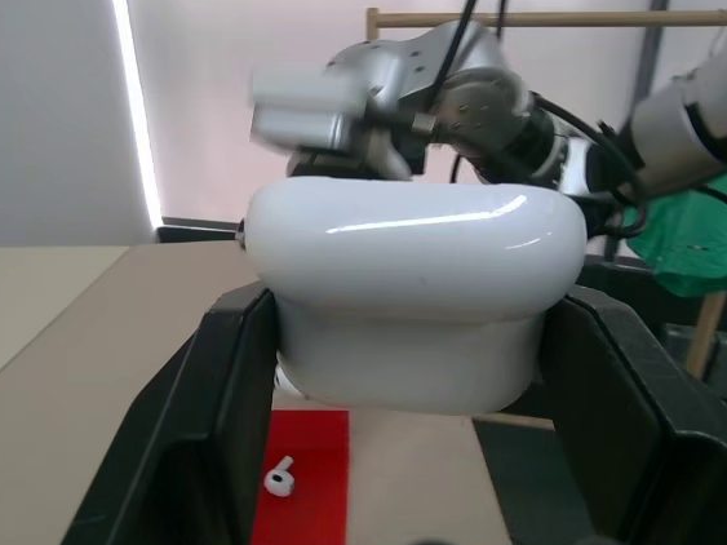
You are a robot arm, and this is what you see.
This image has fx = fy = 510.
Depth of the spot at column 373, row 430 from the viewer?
34.7 centimeters.
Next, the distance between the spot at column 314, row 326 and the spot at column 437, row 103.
21.1 centimeters.
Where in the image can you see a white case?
column 415, row 286
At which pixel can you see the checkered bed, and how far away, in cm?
Not in the image.
